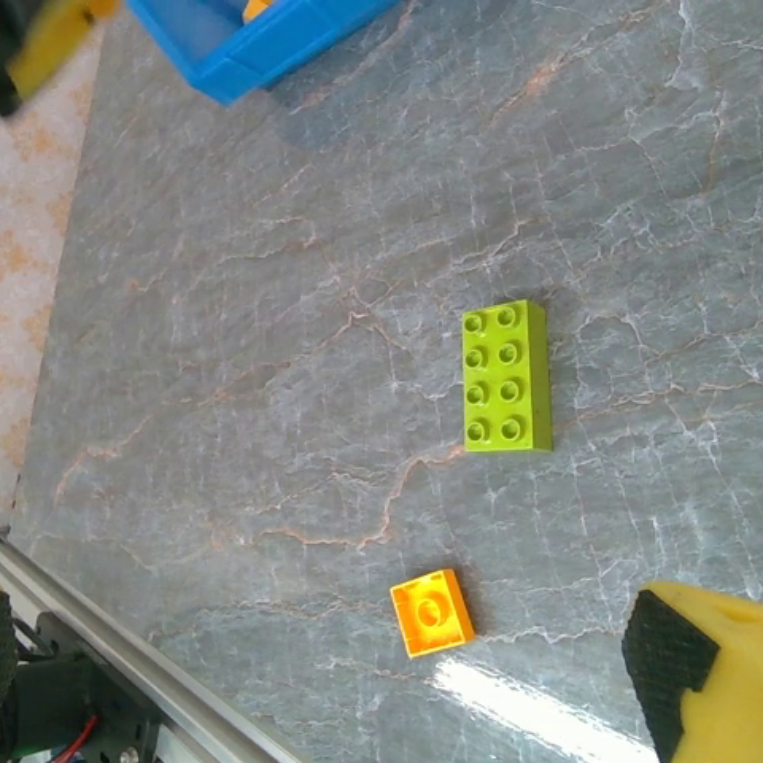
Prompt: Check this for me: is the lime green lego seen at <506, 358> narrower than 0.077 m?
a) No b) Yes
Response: b

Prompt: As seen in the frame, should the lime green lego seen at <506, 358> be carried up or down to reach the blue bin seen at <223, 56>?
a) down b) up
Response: b

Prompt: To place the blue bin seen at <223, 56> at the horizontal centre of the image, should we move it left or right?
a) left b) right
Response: b

